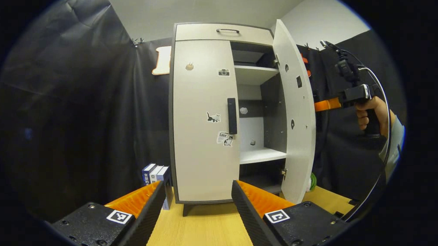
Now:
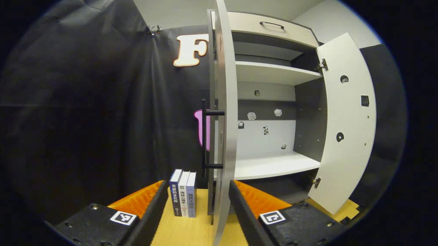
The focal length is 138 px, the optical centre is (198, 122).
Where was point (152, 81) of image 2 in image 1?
[134, 88]
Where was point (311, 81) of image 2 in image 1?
[271, 78]
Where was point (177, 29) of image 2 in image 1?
[157, 41]
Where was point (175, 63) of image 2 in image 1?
[153, 71]
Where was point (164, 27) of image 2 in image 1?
[146, 40]
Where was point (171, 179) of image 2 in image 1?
[144, 170]
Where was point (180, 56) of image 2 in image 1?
[158, 65]
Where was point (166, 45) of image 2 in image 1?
[147, 56]
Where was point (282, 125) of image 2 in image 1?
[249, 123]
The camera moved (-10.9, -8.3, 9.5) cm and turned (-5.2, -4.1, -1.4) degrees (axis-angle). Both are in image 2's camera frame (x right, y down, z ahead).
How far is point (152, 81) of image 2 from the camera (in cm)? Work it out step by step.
Same point in image 1: (134, 88)
Lens distortion: too large to triangulate
Depth by eye: about 88.7 cm
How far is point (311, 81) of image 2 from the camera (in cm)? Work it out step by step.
Same point in image 1: (271, 78)
Lens distortion: too large to triangulate
Depth by eye: about 48.7 cm
